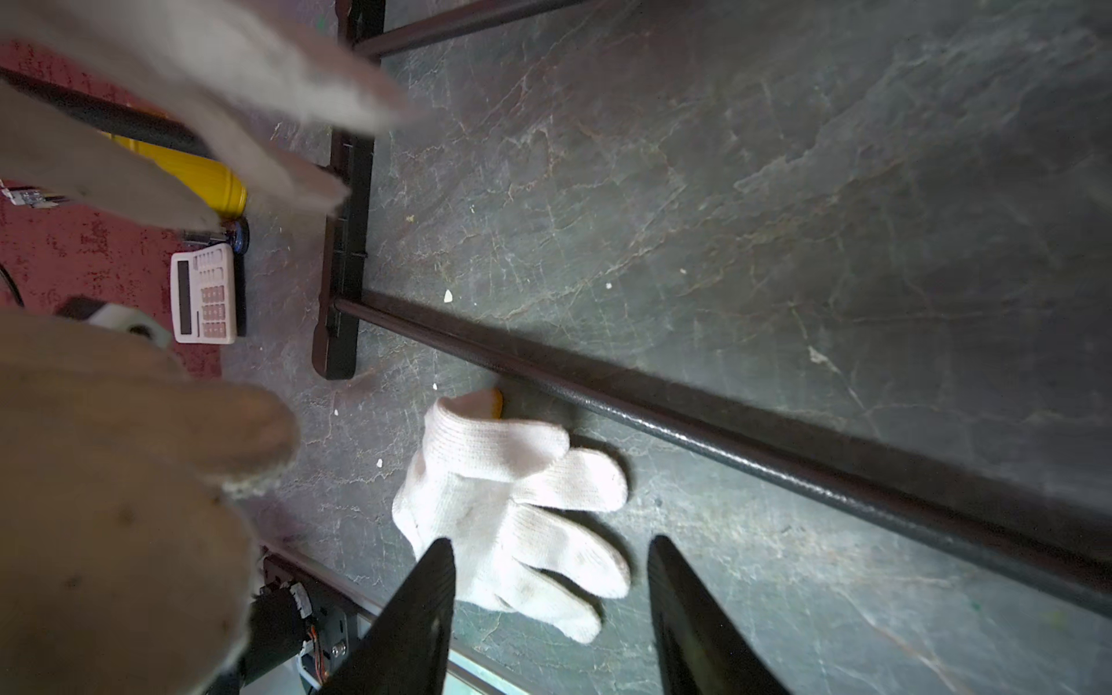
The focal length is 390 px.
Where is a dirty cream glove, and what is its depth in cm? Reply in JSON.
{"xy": [492, 469], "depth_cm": 19.0}
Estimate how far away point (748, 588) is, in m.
0.170
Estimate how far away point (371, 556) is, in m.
0.350
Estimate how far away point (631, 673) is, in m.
0.204
